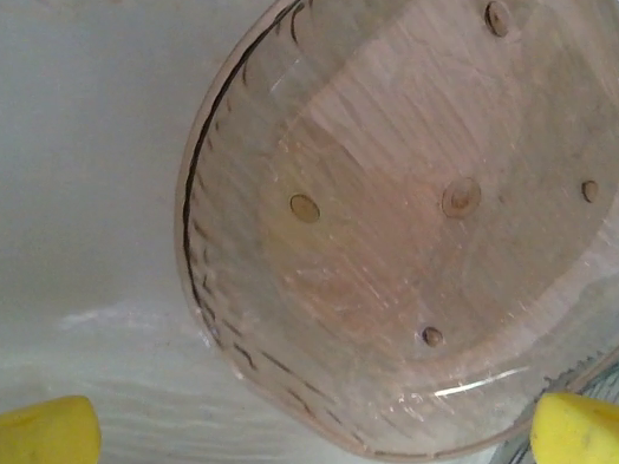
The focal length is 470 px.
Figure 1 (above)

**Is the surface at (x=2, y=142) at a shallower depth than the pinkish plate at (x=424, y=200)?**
Yep

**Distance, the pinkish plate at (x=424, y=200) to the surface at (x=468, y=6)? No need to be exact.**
Between the pinkish plate at (x=424, y=200) and the surface at (x=468, y=6), the distance is 2 inches.

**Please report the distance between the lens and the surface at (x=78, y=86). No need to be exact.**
From the lens, the surface at (x=78, y=86) is about 4 inches away.

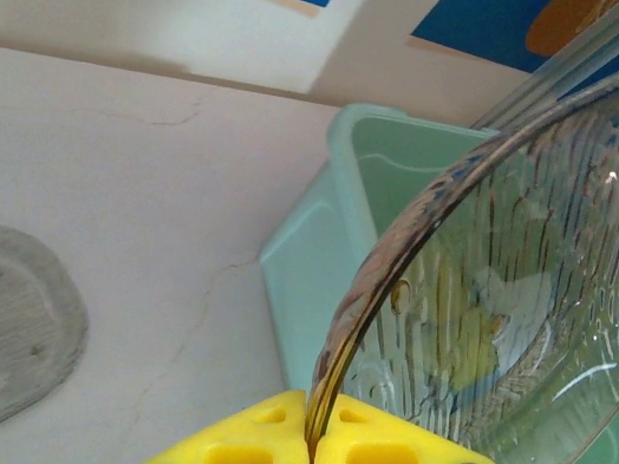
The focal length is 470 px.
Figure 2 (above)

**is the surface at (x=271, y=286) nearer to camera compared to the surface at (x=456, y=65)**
Yep

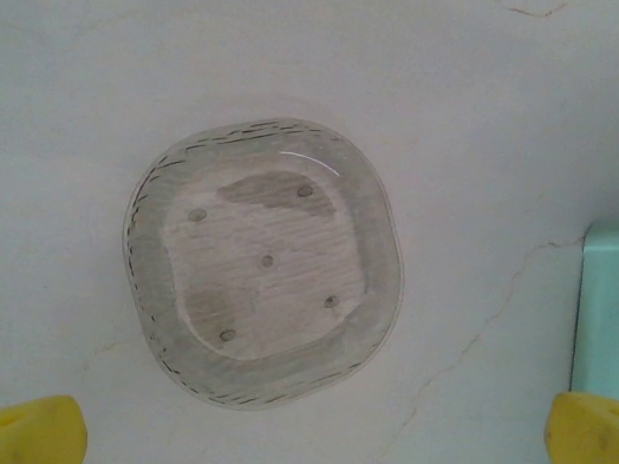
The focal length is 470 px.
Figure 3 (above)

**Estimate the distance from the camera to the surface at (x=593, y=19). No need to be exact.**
The image puts the surface at (x=593, y=19) at a depth of 14 inches.

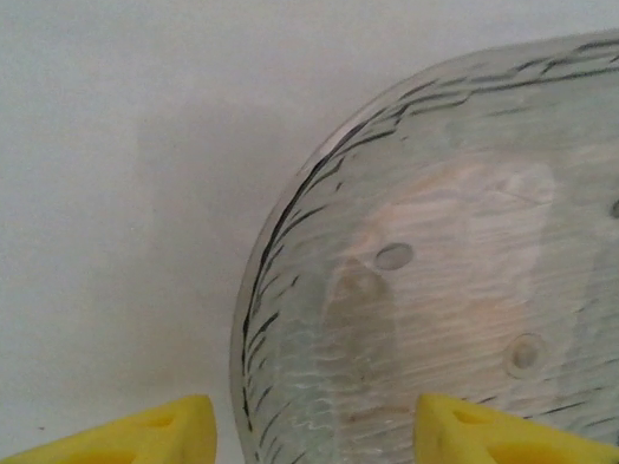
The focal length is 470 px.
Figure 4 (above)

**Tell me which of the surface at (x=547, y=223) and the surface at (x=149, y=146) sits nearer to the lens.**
Comparing the surface at (x=547, y=223) with the surface at (x=149, y=146), the nearer to the camera is the surface at (x=149, y=146).

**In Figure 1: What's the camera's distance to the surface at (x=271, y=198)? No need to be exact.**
From where the picture was taken, the surface at (x=271, y=198) is about 4 inches away.

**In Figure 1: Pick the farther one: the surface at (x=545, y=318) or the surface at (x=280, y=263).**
Measured from the camera, the farther of the surface at (x=545, y=318) and the surface at (x=280, y=263) is the surface at (x=545, y=318).

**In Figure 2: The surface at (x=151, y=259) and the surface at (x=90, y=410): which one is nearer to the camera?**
Checking the surface at (x=151, y=259) against the surface at (x=90, y=410), the one with less depth is the surface at (x=90, y=410).

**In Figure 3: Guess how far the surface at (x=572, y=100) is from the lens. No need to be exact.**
The range from the camera to the surface at (x=572, y=100) is 14 inches.

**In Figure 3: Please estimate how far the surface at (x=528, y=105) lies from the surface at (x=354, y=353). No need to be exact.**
Between the surface at (x=528, y=105) and the surface at (x=354, y=353), the distance is 9 inches.

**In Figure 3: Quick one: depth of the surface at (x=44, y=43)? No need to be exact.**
As far as I can tell, the surface at (x=44, y=43) is 9 inches from the camera.

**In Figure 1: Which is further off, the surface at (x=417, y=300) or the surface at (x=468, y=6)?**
Comparing the surface at (x=468, y=6) and the surface at (x=417, y=300), the more distant object is the surface at (x=417, y=300).

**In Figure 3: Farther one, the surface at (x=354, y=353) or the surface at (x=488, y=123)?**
Looking at the surface at (x=354, y=353) and the surface at (x=488, y=123), the one further back is the surface at (x=488, y=123).

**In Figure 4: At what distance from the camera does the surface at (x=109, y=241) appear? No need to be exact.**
The image puts the surface at (x=109, y=241) at a depth of 4 inches.

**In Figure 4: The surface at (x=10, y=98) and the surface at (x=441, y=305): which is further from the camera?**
For the surface at (x=10, y=98) versus the surface at (x=441, y=305), the deeper object is the surface at (x=441, y=305).

